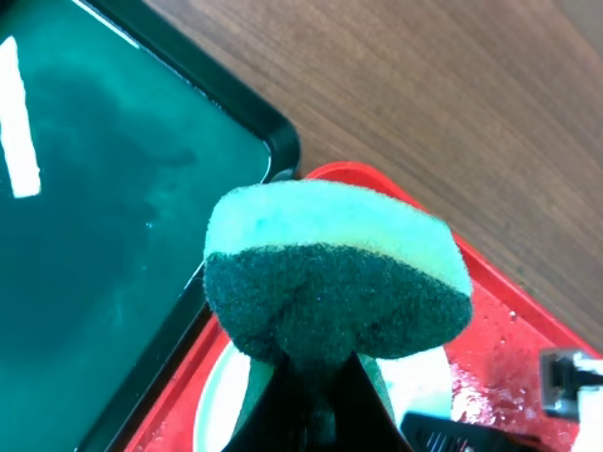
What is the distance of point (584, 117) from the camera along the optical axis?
0.385 meters

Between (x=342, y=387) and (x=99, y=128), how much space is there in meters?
0.231

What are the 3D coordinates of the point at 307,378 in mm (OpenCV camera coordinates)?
(1, 30, 81)

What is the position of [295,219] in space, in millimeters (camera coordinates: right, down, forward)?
(-1, -1, 76)

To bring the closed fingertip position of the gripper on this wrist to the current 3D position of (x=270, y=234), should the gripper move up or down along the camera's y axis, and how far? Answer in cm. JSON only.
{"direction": "up", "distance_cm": 3.2}

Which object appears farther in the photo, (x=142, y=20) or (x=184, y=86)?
(x=184, y=86)

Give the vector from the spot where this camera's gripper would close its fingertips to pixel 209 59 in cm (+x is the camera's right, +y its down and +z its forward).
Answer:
(-5.6, -12.9, 14.0)

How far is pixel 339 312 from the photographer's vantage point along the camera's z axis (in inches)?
3.12

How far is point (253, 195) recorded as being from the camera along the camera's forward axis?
0.083 metres

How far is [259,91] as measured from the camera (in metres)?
0.282

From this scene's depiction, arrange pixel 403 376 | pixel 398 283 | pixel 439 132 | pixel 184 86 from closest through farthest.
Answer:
pixel 398 283 < pixel 184 86 < pixel 403 376 < pixel 439 132

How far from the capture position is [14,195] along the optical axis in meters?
0.233

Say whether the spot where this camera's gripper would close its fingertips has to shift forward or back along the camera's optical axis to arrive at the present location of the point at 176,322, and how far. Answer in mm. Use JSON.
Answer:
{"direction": "forward", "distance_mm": 158}

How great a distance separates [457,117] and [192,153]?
0.218m

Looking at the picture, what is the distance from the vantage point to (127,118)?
0.828 ft

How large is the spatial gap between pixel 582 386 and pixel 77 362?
290mm

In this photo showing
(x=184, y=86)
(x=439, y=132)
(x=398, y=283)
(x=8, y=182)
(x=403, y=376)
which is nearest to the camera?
(x=398, y=283)

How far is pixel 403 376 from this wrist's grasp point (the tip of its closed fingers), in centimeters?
23.8

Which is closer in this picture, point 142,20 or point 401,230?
point 401,230

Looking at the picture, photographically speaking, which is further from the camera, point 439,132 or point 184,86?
point 439,132

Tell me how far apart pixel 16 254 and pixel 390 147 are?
0.253m

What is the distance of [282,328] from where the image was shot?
8.1 cm

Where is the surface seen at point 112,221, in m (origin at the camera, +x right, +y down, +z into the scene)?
(-0.112, -0.003, 0.248)

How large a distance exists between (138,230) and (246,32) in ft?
0.497

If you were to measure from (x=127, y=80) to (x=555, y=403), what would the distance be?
31.8 centimetres

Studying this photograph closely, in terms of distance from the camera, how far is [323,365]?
0.081m

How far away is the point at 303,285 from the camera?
7.6cm
